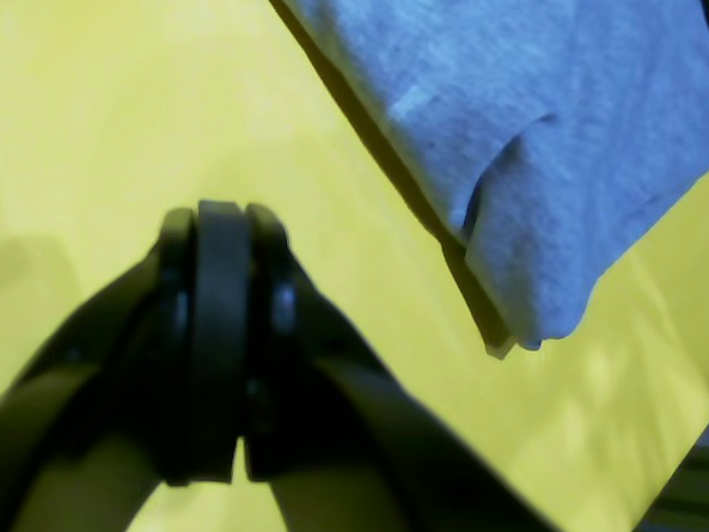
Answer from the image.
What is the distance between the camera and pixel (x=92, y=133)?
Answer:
7.6 inches from the camera.
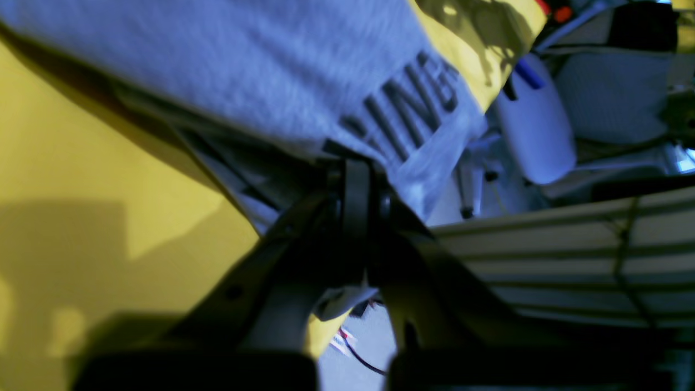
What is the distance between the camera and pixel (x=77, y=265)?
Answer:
4.8 inches from the camera.
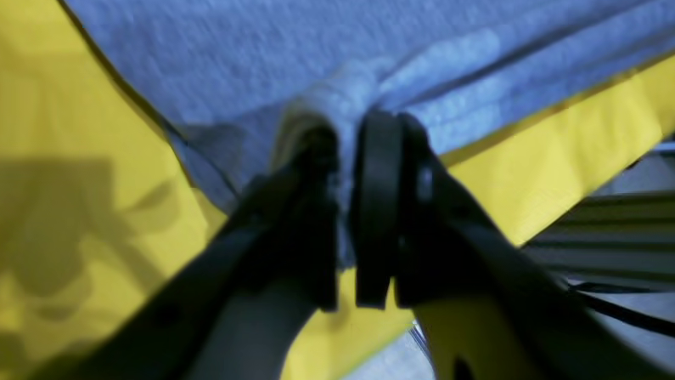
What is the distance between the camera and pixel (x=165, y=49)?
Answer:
8.0 inches from the camera.
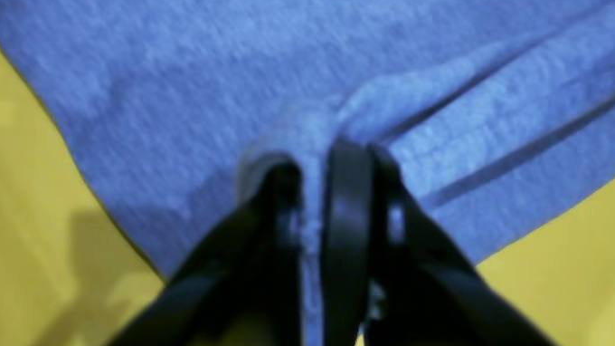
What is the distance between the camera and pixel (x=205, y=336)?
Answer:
2.8 inches from the camera.
